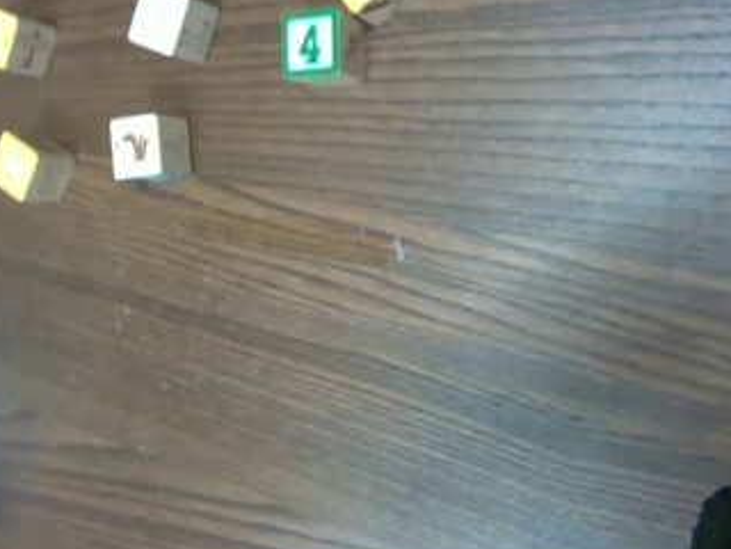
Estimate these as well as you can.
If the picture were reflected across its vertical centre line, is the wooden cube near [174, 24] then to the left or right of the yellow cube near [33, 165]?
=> Left
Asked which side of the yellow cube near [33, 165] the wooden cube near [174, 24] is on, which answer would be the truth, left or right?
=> Right
